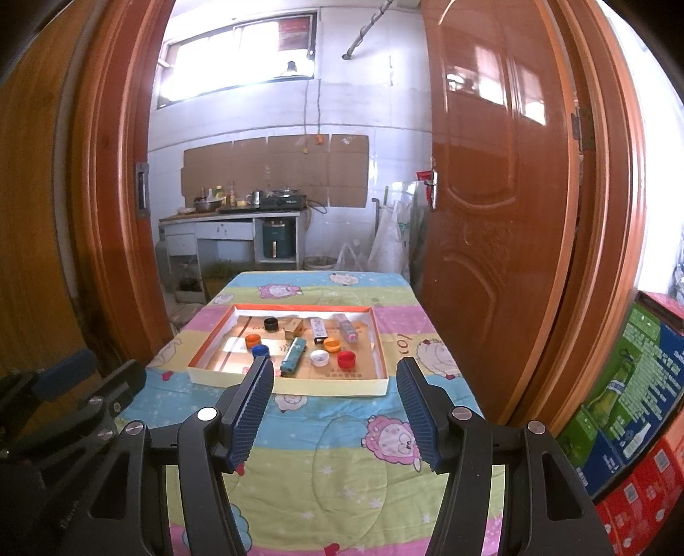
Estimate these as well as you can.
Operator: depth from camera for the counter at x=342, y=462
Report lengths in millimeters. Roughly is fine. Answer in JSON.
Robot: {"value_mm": 250}
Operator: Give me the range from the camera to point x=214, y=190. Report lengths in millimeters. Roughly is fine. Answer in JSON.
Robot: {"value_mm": 2139}
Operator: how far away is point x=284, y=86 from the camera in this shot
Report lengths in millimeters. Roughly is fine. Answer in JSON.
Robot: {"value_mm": 1816}
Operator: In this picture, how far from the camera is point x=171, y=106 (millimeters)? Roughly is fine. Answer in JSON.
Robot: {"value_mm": 1806}
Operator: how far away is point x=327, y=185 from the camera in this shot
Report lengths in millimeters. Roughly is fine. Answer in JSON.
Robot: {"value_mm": 2157}
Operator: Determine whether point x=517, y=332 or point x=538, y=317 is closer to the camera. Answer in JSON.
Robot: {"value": "point x=538, y=317"}
